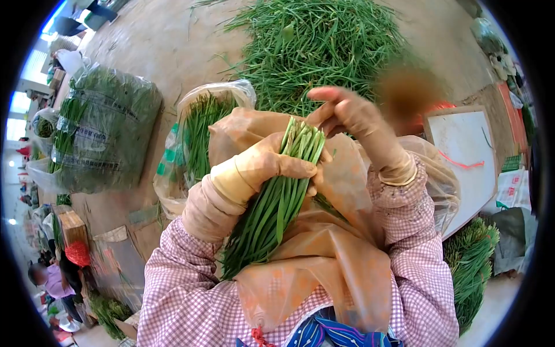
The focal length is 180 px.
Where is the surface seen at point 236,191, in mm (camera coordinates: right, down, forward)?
(-46, 21, 225)

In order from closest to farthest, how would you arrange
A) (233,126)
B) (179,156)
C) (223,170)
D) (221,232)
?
(223,170)
(221,232)
(233,126)
(179,156)

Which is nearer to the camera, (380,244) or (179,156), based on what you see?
(380,244)

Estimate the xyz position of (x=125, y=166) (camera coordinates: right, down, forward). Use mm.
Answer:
(-694, -44, 619)

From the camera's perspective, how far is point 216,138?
0.966 ft

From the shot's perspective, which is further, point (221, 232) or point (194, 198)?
point (221, 232)

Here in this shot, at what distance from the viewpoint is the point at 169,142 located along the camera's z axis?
2.266 feet

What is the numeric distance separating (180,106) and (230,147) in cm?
56.8

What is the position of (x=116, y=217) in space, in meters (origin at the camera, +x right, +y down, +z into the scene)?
(-1.068, 0.285, 0.829)

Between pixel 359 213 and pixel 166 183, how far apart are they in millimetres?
725

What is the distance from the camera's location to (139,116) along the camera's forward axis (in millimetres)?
607

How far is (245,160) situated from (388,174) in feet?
0.643

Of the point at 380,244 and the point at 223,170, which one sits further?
the point at 380,244

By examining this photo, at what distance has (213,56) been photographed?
73.4 centimetres

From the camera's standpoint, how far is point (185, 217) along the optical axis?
9.33 inches

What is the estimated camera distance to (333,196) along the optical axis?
0.315 m

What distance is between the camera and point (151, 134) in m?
0.771

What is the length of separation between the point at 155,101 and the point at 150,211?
0.566 metres

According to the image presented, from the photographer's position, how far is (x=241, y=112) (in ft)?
0.992

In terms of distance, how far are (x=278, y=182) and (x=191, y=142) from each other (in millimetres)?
640

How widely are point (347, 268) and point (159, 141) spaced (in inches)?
36.61

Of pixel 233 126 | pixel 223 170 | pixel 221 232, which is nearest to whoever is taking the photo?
pixel 223 170

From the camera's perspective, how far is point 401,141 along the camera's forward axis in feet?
1.028
